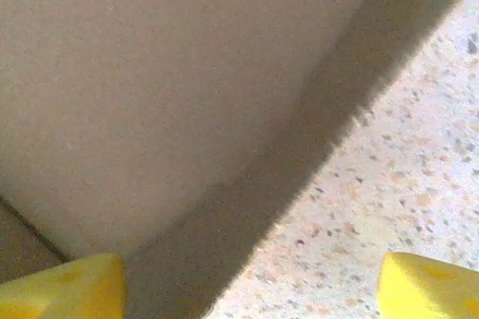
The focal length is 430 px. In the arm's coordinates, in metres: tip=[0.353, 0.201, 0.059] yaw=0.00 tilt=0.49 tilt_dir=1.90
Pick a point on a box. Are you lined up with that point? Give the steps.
Box: at (142, 38)
Where the gripper would land: (275, 224)
Offset right in the picture ~ -0.044 m
Offset up in the picture ~ 0.061 m
Picture right, in the arm's axes = (cos(yaw), sin(yaw)) = (cos(0.00), sin(0.00)) = (1.000, 0.000)
Picture up, in the arm's axes = (-sin(yaw), cos(yaw)) = (0.000, 1.000)
Move = offset right * picture right + offset up * picture up = -0.044 * (1.000, 0.000) + 0.061 * (0.000, 1.000) = (-0.044, 0.061) m
Target = tip + move = (0.353, 0.201) + (-0.044, 0.061) = (0.309, 0.262) m
Distance to move = sqrt((-0.044)**2 + 0.061**2) = 0.075 m
Lined up (within 0.02 m)? 0.075 >= 0.02, so no
